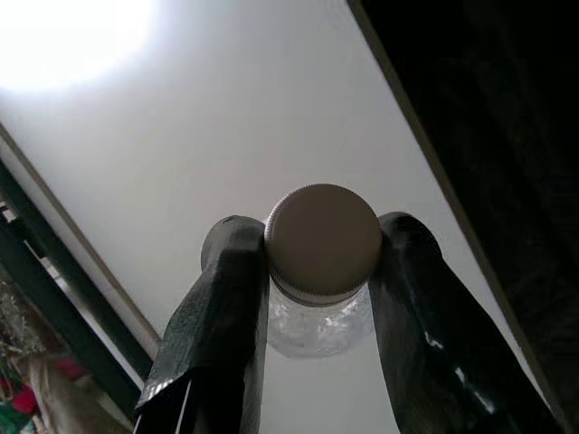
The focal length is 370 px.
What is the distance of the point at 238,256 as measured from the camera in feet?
0.251

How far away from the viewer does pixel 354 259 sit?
8.3cm

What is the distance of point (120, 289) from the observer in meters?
0.712

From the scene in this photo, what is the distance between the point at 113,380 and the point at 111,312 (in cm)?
17.6

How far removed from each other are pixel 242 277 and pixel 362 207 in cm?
3.4

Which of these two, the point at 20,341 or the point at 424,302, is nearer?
the point at 424,302

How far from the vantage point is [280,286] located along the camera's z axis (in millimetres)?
88

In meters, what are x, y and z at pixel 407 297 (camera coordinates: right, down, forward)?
(0.022, 0.016, 0.070)

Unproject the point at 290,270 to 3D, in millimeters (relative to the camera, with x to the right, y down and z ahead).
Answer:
(0, 13, 83)

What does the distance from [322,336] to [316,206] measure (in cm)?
5.9

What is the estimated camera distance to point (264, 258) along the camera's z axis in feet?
0.276

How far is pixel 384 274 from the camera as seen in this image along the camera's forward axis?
8.3cm

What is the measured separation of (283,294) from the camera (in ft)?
0.306

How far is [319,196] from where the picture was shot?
88mm

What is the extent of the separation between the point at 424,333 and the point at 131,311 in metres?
0.772

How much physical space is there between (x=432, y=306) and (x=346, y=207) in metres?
0.031

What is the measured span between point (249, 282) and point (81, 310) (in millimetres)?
874

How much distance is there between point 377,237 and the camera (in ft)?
0.279

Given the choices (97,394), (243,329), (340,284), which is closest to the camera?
(243,329)

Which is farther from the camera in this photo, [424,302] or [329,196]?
[329,196]

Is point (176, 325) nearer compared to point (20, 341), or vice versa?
point (176, 325)

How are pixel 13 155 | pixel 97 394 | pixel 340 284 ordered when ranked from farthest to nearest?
pixel 97 394
pixel 13 155
pixel 340 284

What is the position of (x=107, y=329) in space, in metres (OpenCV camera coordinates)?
(-0.397, 0.246, 0.785)
